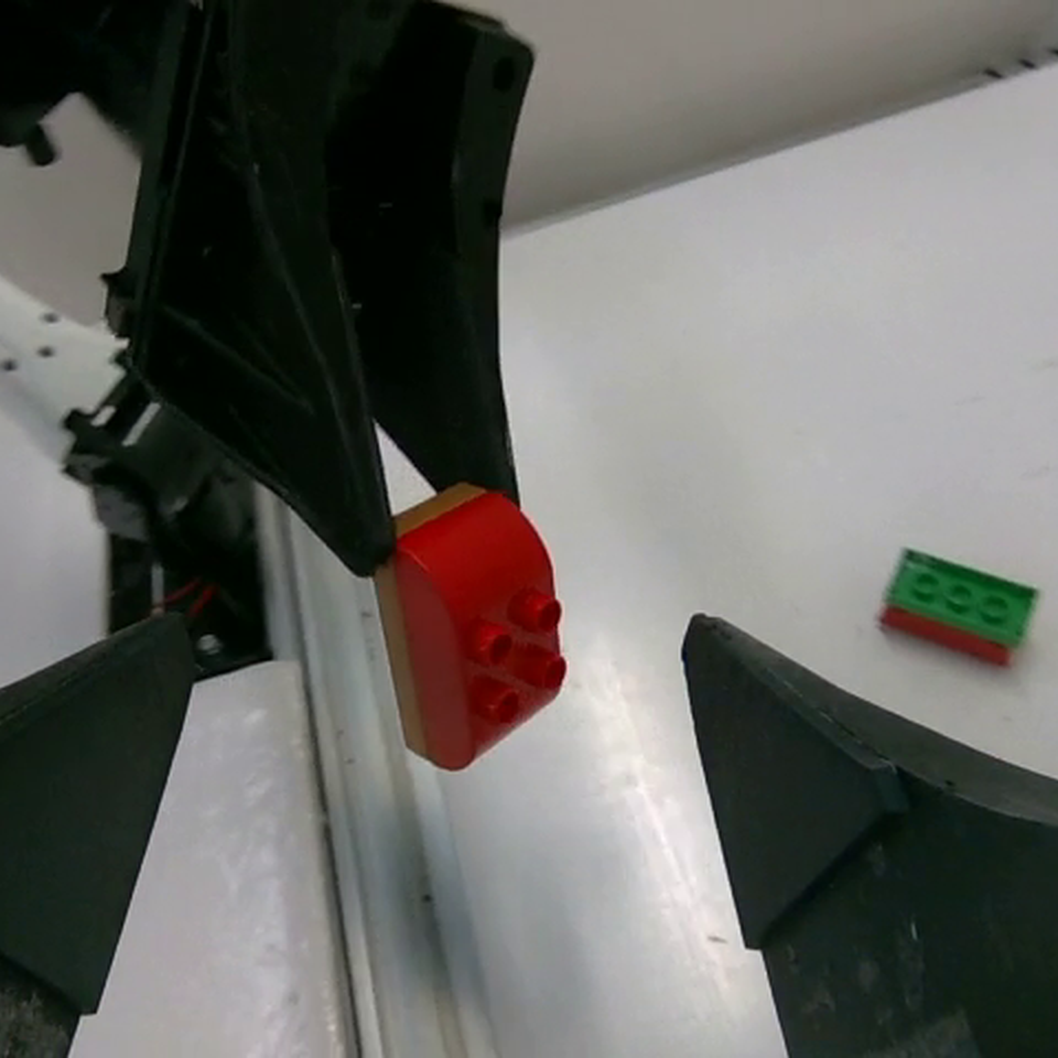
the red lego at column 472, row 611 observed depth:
0.19m
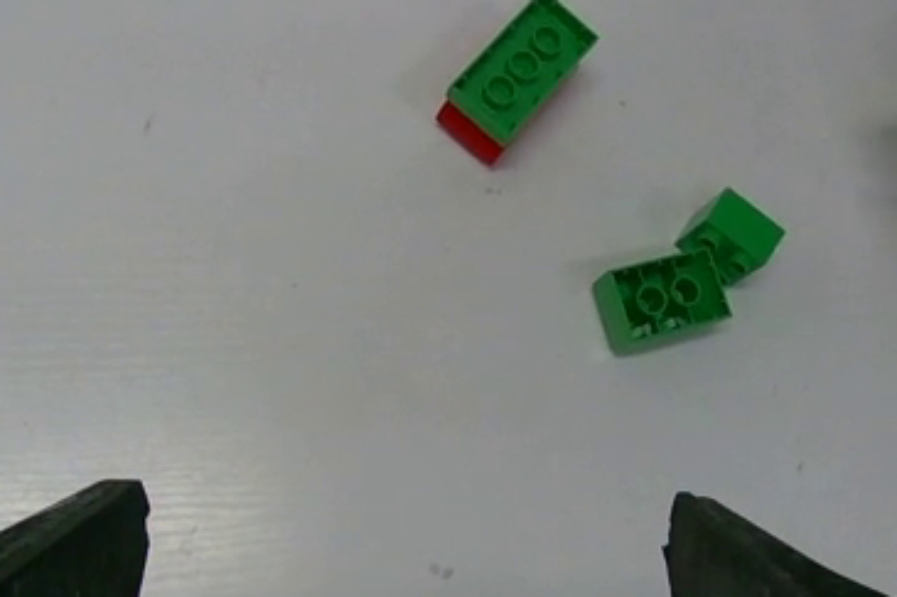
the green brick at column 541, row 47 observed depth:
0.40m
